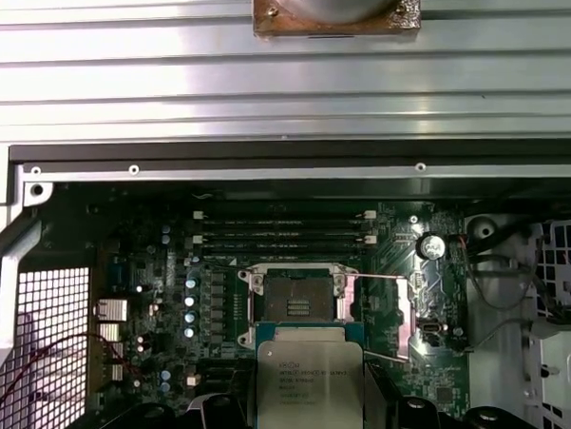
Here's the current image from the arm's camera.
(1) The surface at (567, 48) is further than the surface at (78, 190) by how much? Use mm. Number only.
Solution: 124
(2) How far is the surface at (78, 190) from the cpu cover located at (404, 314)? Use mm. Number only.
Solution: 262
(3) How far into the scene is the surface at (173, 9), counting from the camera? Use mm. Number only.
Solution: 366
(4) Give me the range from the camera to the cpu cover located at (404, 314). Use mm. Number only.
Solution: 316
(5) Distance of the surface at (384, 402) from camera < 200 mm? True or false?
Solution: true
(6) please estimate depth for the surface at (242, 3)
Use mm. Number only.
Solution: 365
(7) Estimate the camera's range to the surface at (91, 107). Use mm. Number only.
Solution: 359
